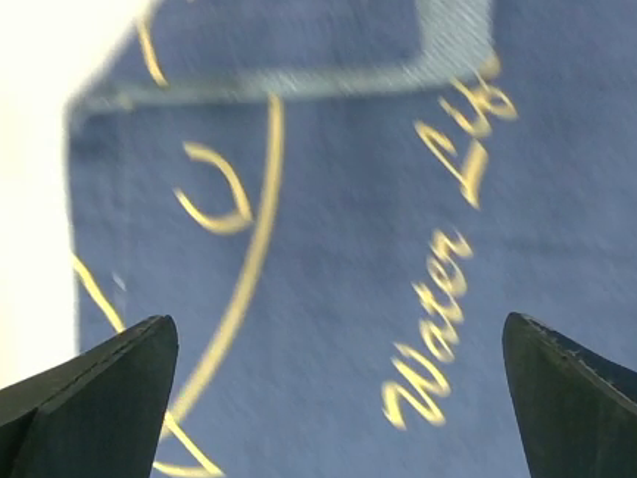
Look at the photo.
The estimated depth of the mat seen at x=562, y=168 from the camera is 21 centimeters.
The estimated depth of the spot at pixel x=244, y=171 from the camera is 23 centimeters.
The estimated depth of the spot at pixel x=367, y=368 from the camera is 24 centimeters.
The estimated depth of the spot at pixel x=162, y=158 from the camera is 23 centimeters.
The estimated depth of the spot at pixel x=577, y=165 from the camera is 21 centimeters.
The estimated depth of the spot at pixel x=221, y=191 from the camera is 23 centimeters.
